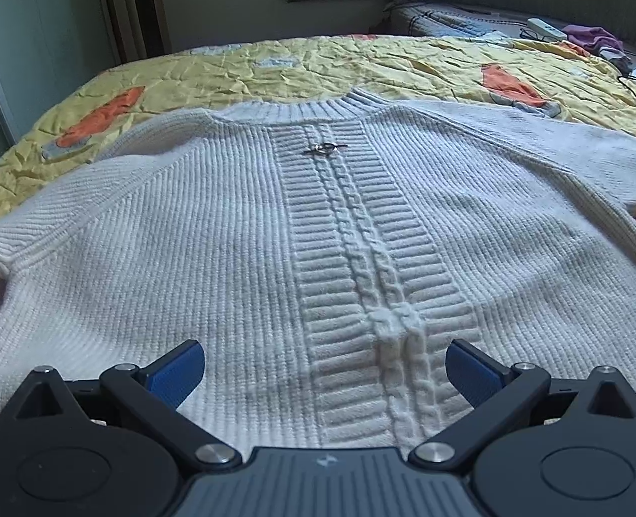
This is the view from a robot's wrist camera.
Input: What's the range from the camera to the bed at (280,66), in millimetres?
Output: 513
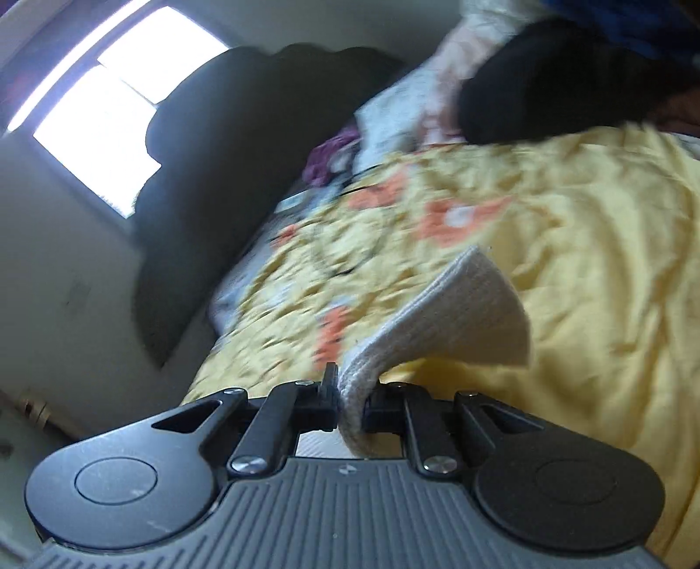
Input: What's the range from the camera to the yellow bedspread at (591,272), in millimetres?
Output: 150
